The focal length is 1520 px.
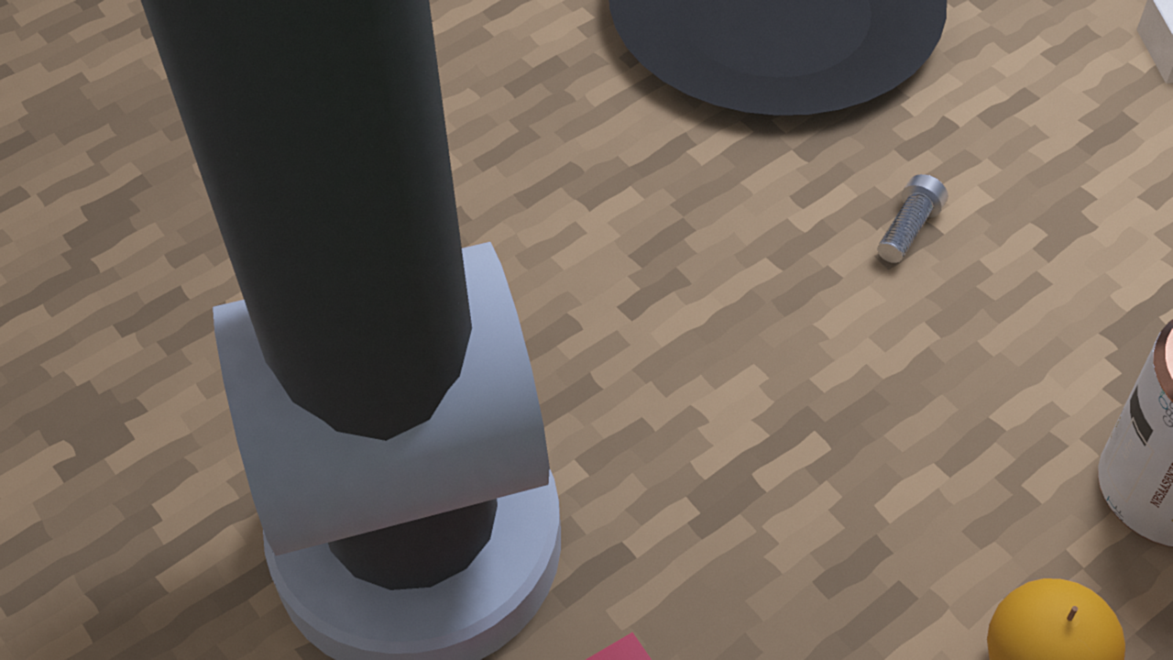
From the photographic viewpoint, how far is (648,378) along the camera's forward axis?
2.689ft

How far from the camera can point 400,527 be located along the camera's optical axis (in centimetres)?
66.2

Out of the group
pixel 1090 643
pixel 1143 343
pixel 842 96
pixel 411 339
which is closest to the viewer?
pixel 411 339

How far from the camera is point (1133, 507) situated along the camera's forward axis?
74.3 cm

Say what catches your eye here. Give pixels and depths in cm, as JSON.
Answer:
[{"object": "bolt", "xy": [912, 215], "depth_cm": 85.8}]

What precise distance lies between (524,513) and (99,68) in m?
0.450

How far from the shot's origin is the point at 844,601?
0.739 m

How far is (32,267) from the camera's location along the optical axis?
2.870 feet

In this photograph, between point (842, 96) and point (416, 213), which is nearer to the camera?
point (416, 213)

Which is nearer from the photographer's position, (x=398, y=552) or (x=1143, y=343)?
(x=398, y=552)

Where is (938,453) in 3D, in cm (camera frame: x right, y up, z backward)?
(18.3, -6.4, -78.8)

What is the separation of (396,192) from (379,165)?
0.018m

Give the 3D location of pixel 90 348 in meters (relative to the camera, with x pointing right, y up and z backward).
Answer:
(-0.275, -0.010, -0.839)

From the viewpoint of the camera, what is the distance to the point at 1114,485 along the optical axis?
0.750 metres

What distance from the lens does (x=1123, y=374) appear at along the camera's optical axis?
2.671 feet

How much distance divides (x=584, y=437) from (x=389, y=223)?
32.1 cm

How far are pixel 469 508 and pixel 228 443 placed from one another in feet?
0.596

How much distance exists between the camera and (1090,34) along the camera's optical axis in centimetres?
96.9
